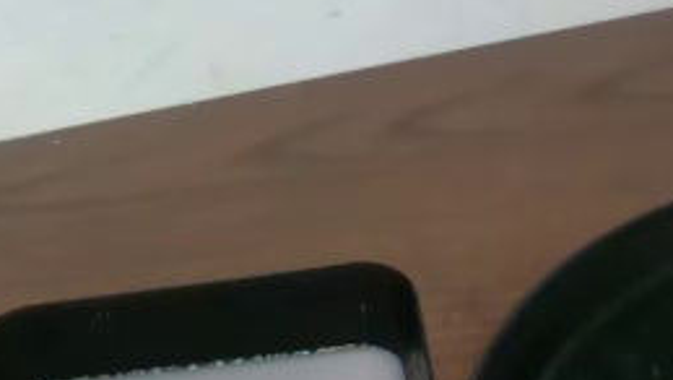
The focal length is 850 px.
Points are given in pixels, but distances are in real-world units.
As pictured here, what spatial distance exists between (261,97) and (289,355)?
28.4 cm

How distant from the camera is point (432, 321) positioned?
37.2 centimetres

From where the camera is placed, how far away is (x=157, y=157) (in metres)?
0.546

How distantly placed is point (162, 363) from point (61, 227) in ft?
0.547

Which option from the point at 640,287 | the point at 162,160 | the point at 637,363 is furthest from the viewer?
the point at 162,160

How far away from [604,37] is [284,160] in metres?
0.232

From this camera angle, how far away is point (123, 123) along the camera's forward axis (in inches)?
23.70

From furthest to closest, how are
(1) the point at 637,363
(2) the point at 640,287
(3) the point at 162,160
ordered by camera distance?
(3) the point at 162,160 > (2) the point at 640,287 > (1) the point at 637,363

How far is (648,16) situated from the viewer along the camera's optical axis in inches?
24.02

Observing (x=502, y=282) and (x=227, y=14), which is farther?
(x=227, y=14)

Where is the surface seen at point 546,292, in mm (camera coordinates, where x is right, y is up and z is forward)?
(80, -41, 346)

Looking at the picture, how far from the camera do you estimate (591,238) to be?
0.406 m

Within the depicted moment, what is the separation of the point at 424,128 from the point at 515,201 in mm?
101

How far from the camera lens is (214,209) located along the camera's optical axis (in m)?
0.479

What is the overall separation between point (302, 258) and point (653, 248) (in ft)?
0.512

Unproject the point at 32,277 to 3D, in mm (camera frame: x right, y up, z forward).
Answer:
(-168, -48, 444)

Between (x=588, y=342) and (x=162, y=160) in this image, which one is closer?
(x=588, y=342)

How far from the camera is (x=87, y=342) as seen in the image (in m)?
0.351

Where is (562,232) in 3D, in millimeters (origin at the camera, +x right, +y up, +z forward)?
(102, -21, 414)

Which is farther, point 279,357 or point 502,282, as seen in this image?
point 502,282

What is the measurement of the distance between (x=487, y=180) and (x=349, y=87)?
0.528 feet

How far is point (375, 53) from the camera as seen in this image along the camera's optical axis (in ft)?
1.998

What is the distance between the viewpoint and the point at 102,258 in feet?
1.482
